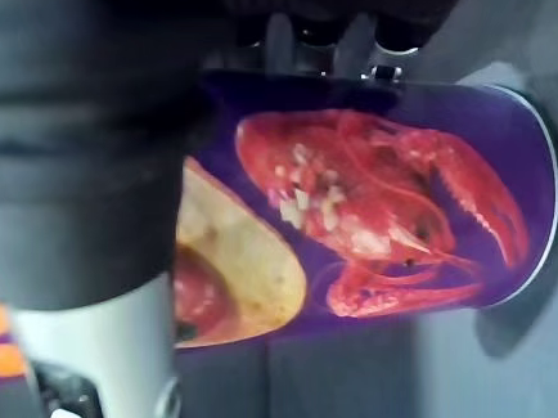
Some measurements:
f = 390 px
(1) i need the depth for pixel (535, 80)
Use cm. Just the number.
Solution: 14.6
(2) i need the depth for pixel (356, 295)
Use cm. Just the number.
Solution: 11.2
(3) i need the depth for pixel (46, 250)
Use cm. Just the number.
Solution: 5.8
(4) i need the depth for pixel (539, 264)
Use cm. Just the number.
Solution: 14.3
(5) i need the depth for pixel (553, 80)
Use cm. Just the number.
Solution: 14.1
